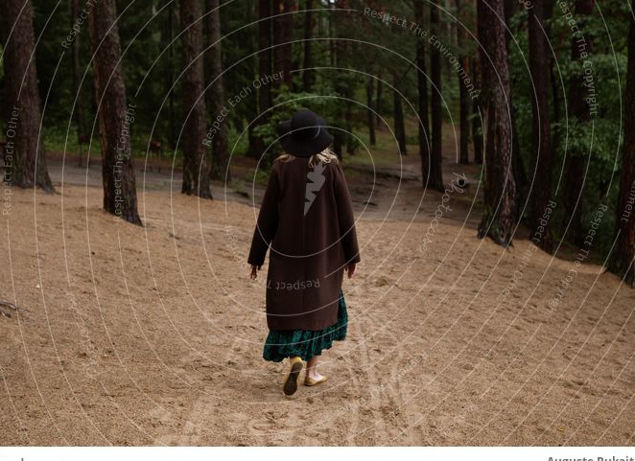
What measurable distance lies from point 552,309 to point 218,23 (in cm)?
1467

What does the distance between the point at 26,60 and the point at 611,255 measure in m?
11.6

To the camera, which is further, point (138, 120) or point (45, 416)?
point (138, 120)

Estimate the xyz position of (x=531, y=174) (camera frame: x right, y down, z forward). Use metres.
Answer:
(5.39, -1.40, 22.03)

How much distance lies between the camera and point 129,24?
34.5 metres

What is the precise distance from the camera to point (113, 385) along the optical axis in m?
7.51

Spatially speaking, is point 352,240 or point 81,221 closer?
point 352,240

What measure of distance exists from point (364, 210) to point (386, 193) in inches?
255

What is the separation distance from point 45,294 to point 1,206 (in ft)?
15.1

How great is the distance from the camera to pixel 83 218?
1389 cm

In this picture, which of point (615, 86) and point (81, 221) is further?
point (615, 86)

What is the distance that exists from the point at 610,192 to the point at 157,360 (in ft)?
57.7

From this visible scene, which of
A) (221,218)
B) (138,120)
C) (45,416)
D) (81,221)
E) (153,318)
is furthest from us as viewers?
(138,120)

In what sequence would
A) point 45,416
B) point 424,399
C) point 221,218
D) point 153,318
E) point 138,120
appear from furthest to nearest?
point 138,120
point 221,218
point 153,318
point 424,399
point 45,416

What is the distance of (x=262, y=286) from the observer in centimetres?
1327

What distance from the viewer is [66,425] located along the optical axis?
6.32 metres

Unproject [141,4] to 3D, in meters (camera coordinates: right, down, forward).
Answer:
(-6.96, -8.95, 34.44)

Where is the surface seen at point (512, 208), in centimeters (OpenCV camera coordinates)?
(387, -44, 1737)

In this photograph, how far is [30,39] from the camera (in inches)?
659

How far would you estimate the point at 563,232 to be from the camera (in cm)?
2272

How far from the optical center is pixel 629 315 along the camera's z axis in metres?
13.5

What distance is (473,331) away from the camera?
11.0 metres

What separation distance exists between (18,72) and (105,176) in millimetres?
3539
